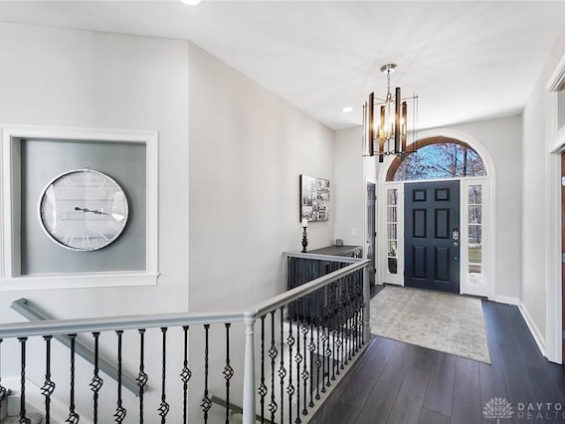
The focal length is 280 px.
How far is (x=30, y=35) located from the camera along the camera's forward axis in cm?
227

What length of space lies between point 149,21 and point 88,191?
154 centimetres

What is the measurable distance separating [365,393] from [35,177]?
3.32 meters

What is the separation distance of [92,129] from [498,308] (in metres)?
5.70

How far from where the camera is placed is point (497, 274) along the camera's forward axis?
4655 millimetres

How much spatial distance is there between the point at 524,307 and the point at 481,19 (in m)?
3.72

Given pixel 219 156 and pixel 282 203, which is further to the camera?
pixel 282 203

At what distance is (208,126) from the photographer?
276 centimetres

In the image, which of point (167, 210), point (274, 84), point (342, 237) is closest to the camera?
point (167, 210)

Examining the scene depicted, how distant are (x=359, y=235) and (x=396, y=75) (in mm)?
2708

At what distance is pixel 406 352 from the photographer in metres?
2.92

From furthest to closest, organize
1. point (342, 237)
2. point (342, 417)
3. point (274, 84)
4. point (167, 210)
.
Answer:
point (342, 237), point (274, 84), point (167, 210), point (342, 417)

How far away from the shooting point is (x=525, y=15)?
2247 millimetres

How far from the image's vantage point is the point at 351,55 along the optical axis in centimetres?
277

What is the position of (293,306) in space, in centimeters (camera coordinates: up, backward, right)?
(-129, -385, 15)

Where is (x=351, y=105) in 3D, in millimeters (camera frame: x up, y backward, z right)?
(1540, -4047, 986)

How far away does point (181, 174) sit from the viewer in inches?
99.9

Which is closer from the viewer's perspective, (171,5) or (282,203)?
(171,5)

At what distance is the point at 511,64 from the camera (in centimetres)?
296

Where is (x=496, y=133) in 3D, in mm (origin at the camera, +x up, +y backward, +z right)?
(1275, -4654, 3487)

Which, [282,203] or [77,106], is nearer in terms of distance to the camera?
[77,106]

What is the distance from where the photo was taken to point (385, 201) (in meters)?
5.66

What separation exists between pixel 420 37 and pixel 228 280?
9.62 ft
